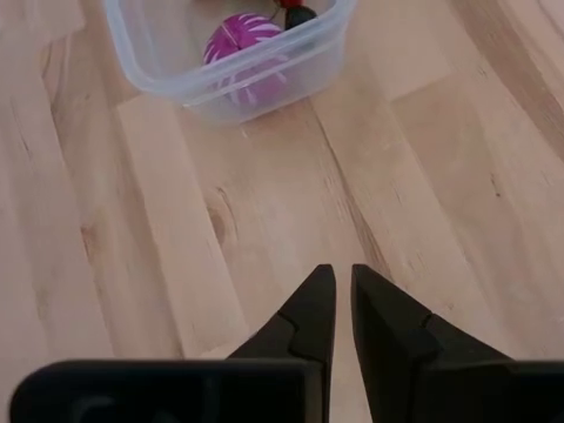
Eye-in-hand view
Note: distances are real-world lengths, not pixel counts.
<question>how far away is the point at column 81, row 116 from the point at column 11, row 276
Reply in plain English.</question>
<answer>Around 12.7 centimetres, point to point.</answer>
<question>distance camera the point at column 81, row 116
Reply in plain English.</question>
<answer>Around 30.2 centimetres.</answer>
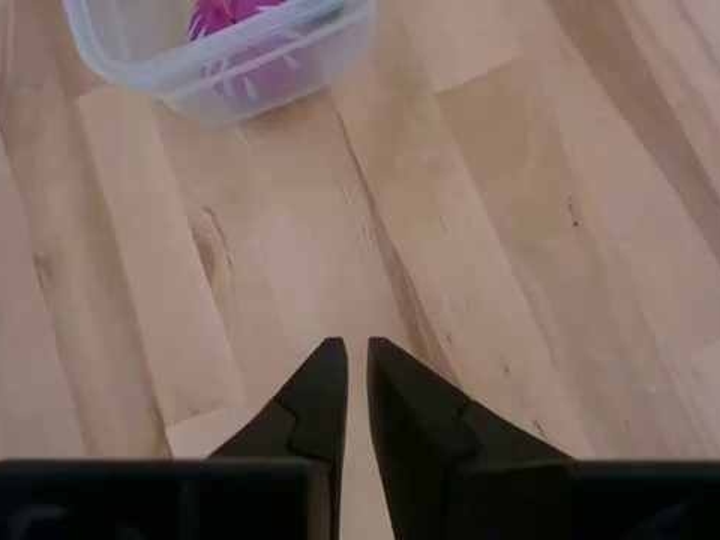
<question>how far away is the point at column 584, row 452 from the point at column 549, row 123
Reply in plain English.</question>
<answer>Around 15.1 centimetres, point to point.</answer>
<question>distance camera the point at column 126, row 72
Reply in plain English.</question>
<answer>Around 16.9 centimetres.</answer>
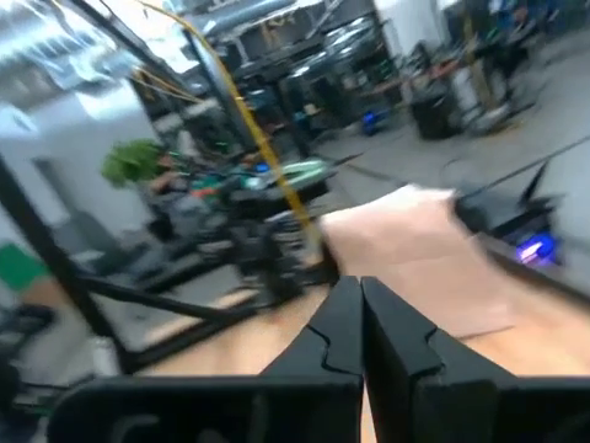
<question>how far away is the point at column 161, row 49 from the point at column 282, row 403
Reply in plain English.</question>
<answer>Around 488.9 centimetres, point to point.</answer>
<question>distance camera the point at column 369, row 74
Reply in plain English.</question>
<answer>Around 552.9 centimetres.</answer>
